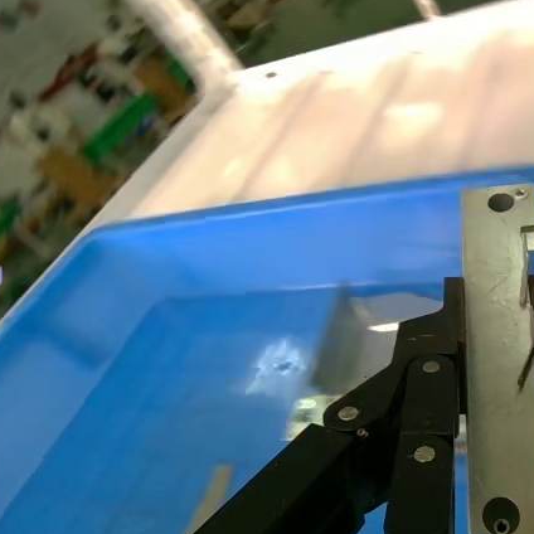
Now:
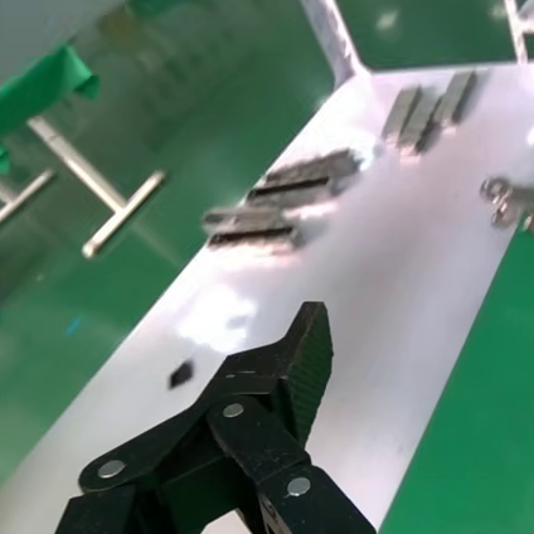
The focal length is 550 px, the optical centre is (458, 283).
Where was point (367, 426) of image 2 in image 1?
out of view
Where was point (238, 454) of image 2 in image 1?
on the gripper
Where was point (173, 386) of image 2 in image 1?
out of view
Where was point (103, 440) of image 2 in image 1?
out of view
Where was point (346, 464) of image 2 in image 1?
out of view
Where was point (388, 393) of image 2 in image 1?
out of view
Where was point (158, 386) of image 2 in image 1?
out of view
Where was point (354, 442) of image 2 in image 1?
out of view
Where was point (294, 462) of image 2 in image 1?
on the gripper
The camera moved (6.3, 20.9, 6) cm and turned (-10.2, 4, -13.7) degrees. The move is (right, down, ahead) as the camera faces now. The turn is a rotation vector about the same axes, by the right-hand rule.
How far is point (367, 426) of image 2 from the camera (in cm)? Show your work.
In image 1: out of view, so can't triangulate
Estimated depth ≈ 47.1 cm
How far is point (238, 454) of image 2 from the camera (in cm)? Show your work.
In image 1: it moves with the camera, so can't triangulate
Estimated depth ≈ 9.8 cm
